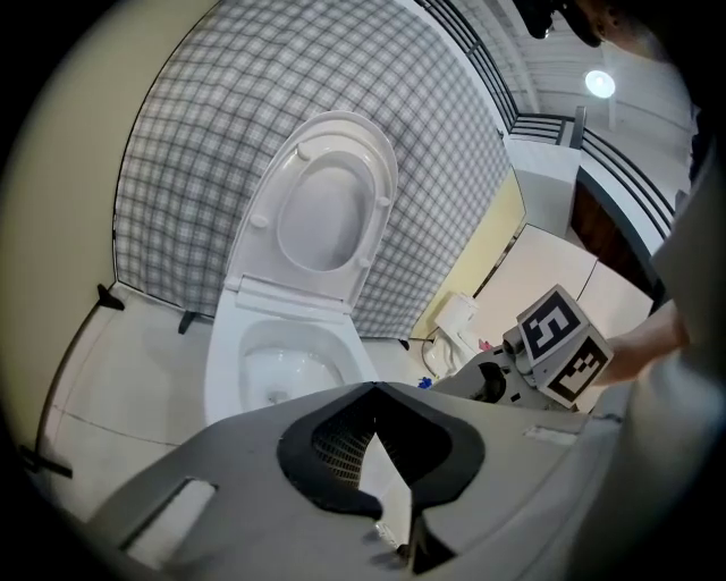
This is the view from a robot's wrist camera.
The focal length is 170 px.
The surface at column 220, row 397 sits 17.6 centimeters from the camera.
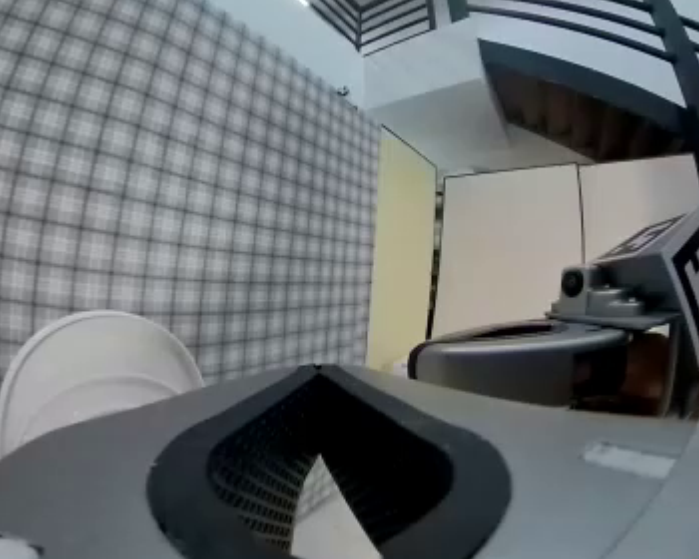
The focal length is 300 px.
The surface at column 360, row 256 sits 126.8 centimeters from the camera.
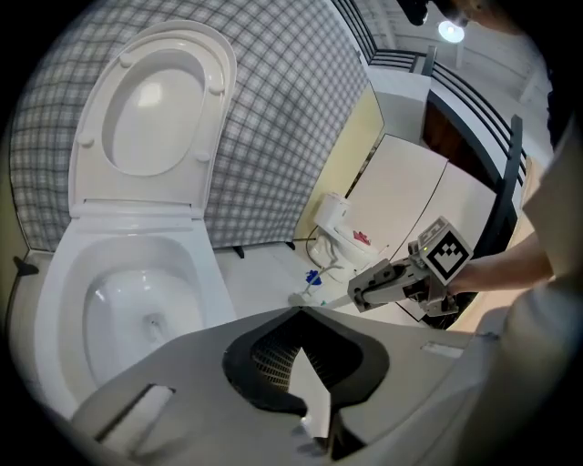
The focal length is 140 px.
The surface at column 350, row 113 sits 85.8 centimeters from the camera.
